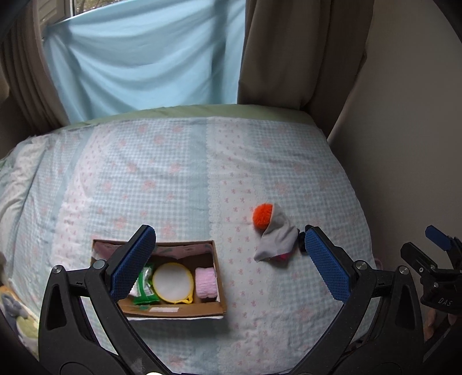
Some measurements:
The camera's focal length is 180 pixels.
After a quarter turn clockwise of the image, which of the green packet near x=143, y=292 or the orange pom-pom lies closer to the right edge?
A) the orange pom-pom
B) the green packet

A)

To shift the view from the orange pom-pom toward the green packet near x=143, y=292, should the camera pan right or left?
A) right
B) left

B)

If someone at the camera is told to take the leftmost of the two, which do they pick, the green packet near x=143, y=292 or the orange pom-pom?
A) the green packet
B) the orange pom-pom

A)

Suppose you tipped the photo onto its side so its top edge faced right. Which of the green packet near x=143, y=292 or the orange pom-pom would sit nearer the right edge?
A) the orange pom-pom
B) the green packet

A)

